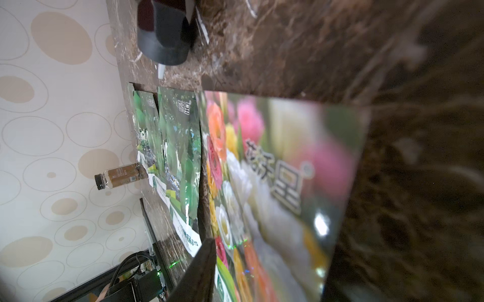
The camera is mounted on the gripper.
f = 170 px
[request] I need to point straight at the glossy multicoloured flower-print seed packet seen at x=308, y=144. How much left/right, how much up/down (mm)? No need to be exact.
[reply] right 26; up 60
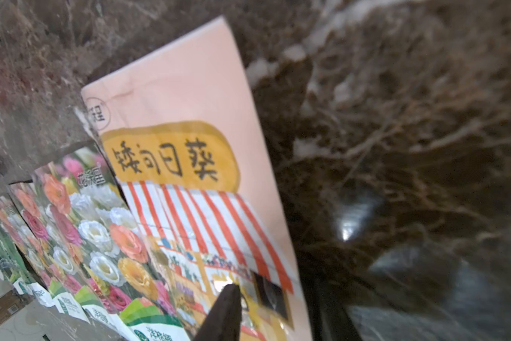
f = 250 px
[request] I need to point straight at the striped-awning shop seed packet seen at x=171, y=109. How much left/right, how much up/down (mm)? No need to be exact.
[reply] left 39; up 60
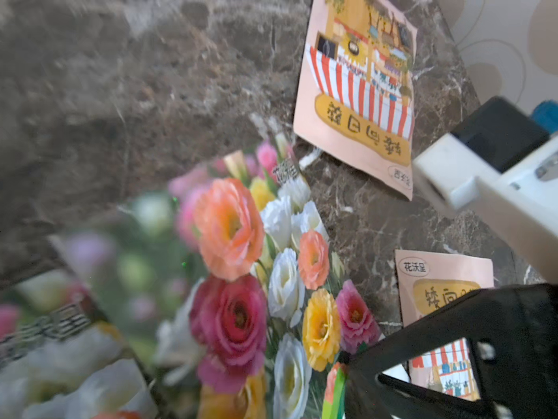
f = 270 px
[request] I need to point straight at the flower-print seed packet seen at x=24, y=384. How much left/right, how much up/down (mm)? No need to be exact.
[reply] left 82; up 9
